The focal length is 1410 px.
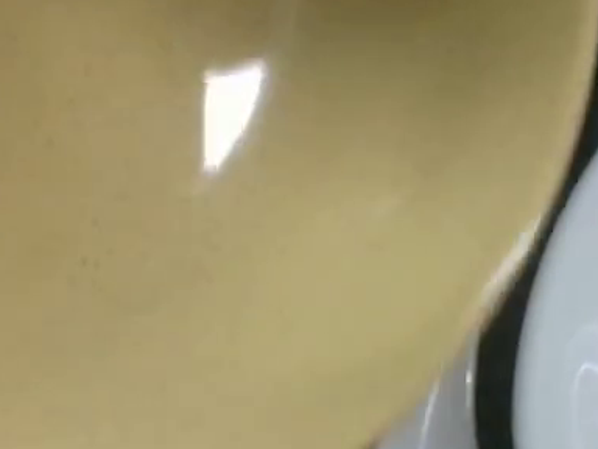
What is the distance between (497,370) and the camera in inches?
11.33

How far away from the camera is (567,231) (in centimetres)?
27.4

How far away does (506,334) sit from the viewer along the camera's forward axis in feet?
0.959

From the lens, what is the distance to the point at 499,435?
280mm
